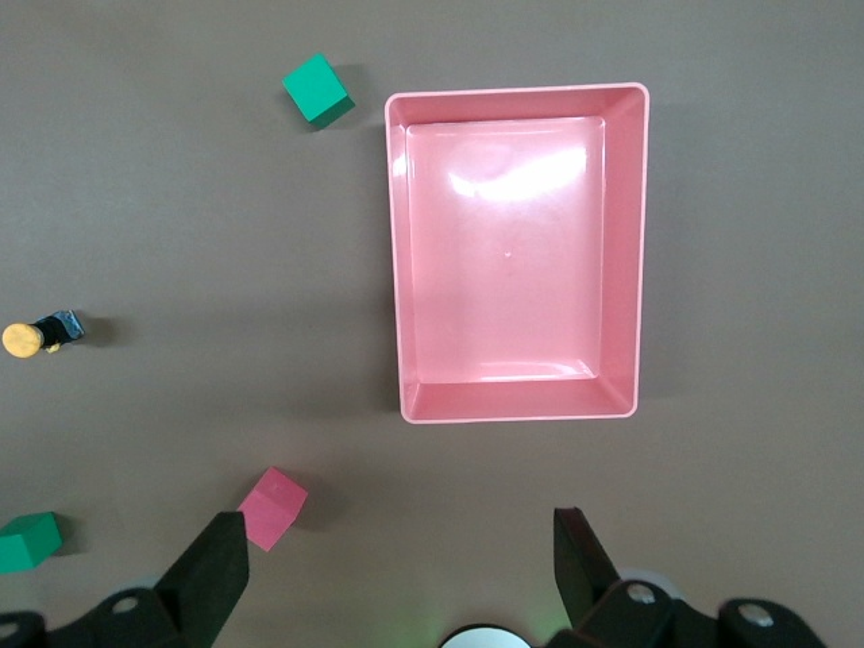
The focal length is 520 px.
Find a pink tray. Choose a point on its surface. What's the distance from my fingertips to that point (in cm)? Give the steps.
Where the fingertips would meet: at (400, 516), depth ≈ 16.4 cm
Pink tray: at (517, 185), depth ≈ 58.2 cm
Forward = object depth - fingertip depth = 58.2 - 16.4 = 41.8 cm
Right of the fingertips ≈ 10.3 cm
Down from the fingertips ≈ -21.6 cm
Total distance = sqrt(forward^2 + right^2 + down^2) = sqrt(41.8^2 + 10.3^2 + (-21.6)^2) = 48.2 cm
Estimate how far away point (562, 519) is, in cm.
14.5
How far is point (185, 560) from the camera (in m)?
0.120
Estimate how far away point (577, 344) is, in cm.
61.8
